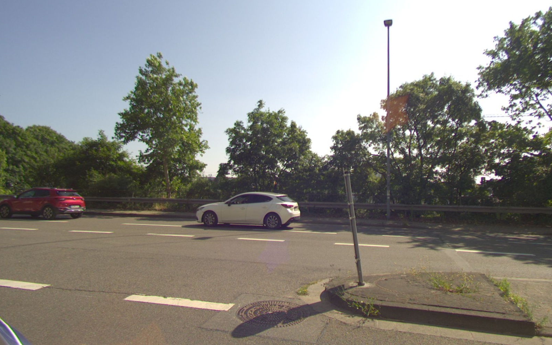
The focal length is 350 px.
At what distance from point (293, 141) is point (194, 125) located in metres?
7.03

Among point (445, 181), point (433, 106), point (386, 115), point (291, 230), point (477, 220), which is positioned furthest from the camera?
point (386, 115)

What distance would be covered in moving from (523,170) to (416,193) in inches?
193

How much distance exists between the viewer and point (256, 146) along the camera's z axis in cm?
2179

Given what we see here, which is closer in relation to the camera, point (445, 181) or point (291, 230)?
point (291, 230)

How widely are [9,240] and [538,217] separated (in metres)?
21.0

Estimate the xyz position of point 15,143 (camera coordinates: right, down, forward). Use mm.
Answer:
(-54158, -5818, 74357)

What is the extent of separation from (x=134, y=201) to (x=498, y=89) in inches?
930

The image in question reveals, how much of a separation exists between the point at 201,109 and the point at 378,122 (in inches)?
487

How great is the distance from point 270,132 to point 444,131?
9.90m

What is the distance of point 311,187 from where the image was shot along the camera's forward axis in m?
20.2

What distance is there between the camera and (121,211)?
2234cm

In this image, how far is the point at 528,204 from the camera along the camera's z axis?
53.2ft

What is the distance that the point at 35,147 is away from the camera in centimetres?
7942

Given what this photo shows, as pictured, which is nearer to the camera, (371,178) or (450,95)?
(450,95)

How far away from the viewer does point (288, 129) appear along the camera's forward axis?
2364cm

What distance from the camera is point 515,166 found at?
16.2 meters

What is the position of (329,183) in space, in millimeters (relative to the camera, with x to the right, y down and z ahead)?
(3125, 638, 19929)

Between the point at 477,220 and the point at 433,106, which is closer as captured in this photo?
the point at 477,220

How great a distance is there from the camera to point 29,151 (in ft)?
259

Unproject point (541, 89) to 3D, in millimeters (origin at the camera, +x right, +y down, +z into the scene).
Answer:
(15236, -4622, 19094)

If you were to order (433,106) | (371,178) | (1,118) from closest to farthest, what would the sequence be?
(433,106) < (371,178) < (1,118)

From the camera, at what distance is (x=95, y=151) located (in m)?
27.6
